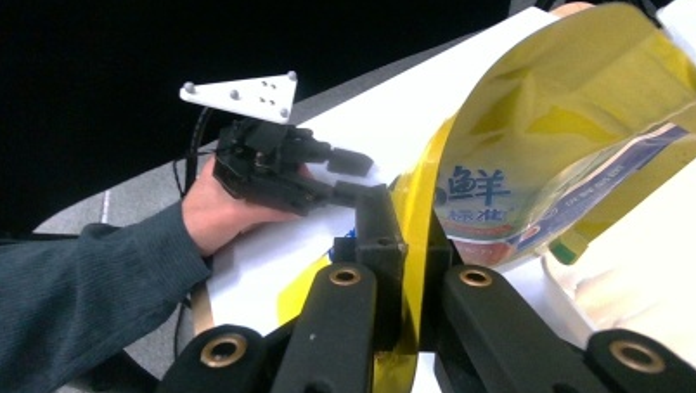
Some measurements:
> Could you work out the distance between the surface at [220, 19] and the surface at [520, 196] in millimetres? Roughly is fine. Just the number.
1058
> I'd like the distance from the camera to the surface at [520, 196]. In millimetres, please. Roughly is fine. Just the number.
171
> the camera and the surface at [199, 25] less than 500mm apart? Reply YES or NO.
NO
